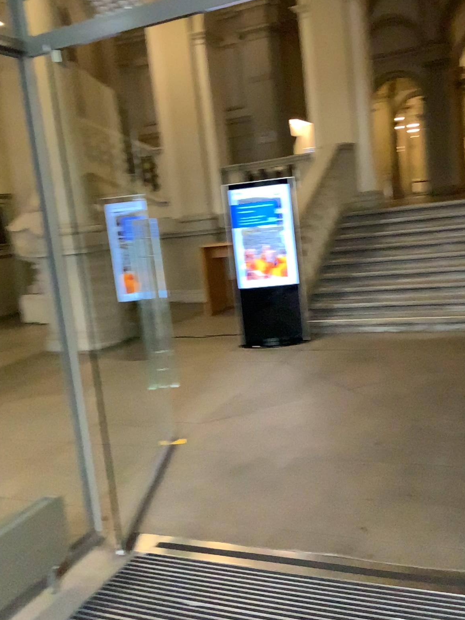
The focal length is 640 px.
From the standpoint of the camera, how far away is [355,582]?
8.29 feet

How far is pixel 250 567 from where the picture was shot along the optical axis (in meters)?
2.72

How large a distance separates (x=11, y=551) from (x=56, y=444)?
2068mm

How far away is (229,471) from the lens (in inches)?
147

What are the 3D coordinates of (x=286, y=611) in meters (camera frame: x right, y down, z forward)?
(0.20, 1.13, 2.39)

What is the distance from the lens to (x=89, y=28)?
2.69 meters

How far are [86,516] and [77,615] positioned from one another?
2.31 ft

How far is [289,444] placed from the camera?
406 centimetres

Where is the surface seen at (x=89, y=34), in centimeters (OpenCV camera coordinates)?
(-61, -117, 270)

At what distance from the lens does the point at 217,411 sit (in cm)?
491

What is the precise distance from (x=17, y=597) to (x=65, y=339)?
1.09 metres

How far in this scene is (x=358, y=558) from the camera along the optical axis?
2688mm

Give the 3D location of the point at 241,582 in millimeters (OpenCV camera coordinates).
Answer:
(39, 1112, 2619)

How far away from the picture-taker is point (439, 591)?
7.91 feet

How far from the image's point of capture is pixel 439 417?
4.18 m

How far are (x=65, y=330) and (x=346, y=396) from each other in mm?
2564

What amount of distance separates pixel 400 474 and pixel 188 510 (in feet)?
3.78
